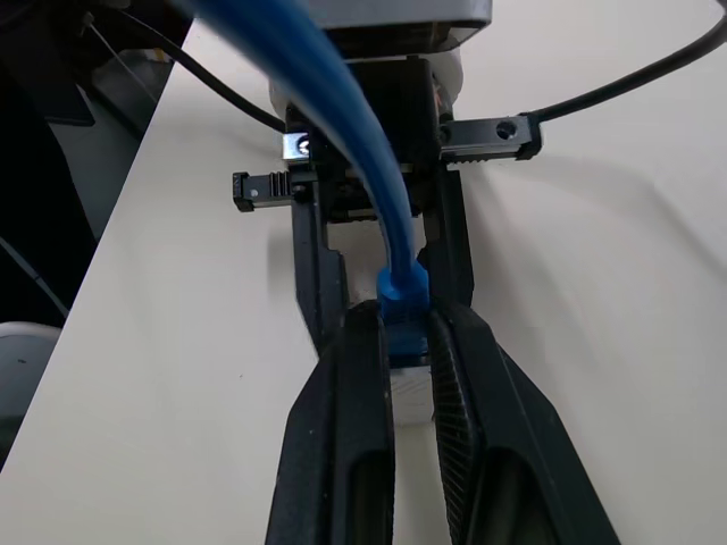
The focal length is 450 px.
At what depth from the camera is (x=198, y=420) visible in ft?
0.503

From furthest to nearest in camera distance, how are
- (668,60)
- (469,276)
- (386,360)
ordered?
1. (668,60)
2. (469,276)
3. (386,360)

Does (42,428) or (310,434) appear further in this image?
(42,428)

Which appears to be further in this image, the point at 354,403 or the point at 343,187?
the point at 343,187

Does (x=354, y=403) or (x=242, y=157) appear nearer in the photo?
(x=354, y=403)

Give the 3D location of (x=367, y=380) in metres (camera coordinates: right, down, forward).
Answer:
(0.001, 0.016, 0.068)

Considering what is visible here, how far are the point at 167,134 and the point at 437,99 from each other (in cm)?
16.9

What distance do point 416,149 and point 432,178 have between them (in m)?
0.014

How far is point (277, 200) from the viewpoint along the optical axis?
0.149 metres

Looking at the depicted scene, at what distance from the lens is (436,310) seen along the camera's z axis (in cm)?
8.7

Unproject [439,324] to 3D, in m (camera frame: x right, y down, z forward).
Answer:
(0.015, 0.009, 0.082)

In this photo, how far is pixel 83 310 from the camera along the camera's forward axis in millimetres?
185

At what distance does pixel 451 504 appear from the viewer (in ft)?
0.234

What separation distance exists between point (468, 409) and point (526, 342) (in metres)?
0.104

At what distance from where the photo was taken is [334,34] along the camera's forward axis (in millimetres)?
83

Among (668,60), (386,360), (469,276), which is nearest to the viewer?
(386,360)

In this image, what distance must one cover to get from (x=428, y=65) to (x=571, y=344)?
0.106 metres

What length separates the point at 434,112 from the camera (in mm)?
118

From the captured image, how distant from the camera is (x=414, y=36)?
0.288 ft

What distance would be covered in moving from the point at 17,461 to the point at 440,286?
15.6cm

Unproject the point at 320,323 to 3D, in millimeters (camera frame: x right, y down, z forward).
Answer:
(-10, 14, 122)

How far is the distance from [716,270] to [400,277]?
154 mm

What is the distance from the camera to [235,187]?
0.149 metres
